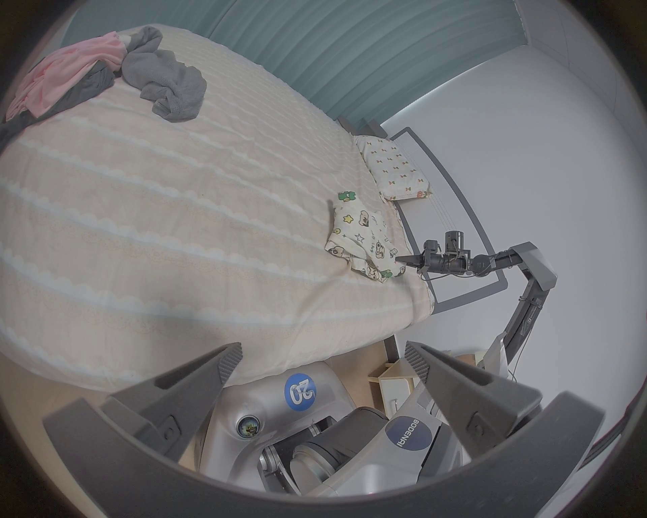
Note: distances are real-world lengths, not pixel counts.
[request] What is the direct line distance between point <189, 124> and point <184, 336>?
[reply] 37.5cm
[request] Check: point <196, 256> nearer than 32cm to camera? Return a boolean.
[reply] true
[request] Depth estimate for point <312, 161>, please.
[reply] 51.9cm
